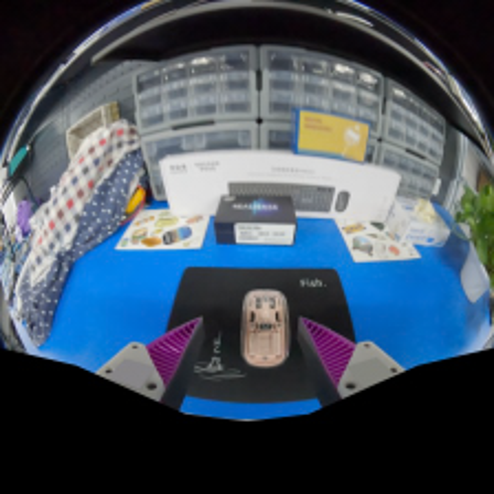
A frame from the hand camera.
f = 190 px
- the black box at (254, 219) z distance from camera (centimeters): 33.5
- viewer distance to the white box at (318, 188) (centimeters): 37.1
